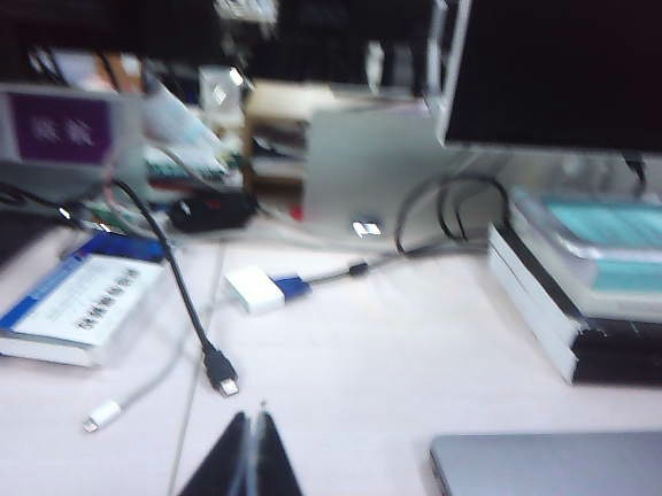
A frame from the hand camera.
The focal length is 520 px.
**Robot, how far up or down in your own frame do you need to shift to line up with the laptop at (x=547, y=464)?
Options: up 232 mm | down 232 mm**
down 232 mm

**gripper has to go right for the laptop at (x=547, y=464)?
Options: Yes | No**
Yes

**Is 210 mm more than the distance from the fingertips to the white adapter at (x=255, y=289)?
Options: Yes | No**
No

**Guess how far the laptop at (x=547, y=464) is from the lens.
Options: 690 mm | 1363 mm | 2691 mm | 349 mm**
349 mm

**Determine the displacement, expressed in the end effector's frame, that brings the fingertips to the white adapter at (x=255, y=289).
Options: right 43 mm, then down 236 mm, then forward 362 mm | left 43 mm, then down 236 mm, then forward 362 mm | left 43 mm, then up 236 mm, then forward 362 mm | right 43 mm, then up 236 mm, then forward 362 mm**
left 43 mm, then down 236 mm, then forward 362 mm

